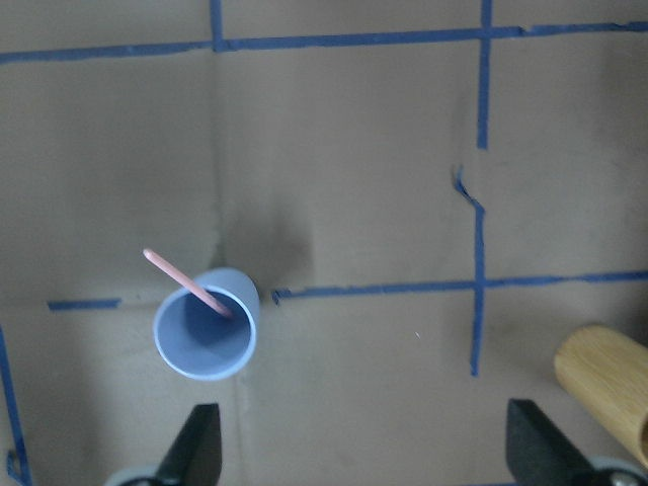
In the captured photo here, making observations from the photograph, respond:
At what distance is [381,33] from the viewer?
0.419m

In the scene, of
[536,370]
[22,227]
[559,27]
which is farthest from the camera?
[536,370]

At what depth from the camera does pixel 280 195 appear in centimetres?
44.6

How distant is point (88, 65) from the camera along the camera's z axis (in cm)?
42.0

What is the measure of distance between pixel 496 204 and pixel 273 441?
0.337 metres

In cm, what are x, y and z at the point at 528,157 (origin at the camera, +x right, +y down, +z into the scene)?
(18.7, -7.8, 44.3)

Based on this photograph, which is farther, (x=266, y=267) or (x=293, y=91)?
(x=266, y=267)

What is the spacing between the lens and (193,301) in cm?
42.6

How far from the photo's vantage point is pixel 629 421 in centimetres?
37.2

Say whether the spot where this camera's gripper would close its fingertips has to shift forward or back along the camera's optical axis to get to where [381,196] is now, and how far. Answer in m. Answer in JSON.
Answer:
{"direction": "forward", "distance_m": 0.288}

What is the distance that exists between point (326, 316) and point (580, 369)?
24.7 cm

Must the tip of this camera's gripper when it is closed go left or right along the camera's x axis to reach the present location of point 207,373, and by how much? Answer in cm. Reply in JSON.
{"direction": "left", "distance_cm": 11.0}

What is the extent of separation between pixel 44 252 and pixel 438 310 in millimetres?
393

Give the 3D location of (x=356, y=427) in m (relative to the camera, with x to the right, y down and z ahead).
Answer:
(0.028, 0.200, 0.496)

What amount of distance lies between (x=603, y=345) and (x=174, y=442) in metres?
0.439

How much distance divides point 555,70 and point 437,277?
0.221 m

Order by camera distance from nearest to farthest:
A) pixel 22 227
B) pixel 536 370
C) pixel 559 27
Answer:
pixel 559 27 → pixel 22 227 → pixel 536 370

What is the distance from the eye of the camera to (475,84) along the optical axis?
1.407 feet

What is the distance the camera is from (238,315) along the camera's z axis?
460mm

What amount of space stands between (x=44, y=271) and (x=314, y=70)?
326 mm

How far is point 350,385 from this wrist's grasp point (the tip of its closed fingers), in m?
0.339

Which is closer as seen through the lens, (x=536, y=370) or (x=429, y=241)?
(x=429, y=241)

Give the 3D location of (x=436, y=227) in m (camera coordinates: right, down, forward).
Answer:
(0.104, -0.012, 0.455)

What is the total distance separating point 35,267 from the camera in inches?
17.98

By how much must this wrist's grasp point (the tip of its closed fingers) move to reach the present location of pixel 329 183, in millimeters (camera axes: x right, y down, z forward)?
(-11, -113, 285)

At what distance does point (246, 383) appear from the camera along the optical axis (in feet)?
1.591
